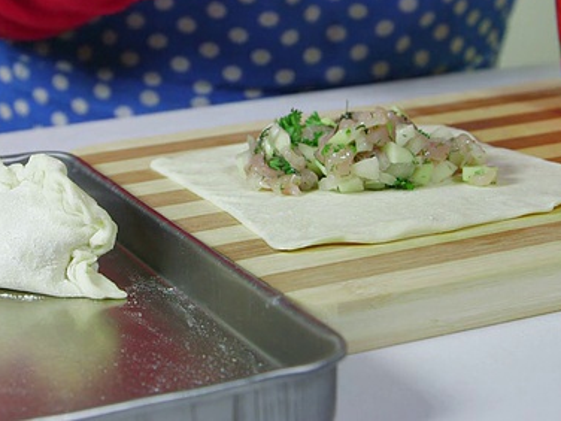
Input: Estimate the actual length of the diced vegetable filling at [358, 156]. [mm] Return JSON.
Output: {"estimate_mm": 109}
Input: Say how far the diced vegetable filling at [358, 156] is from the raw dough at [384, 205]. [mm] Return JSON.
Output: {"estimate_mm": 31}
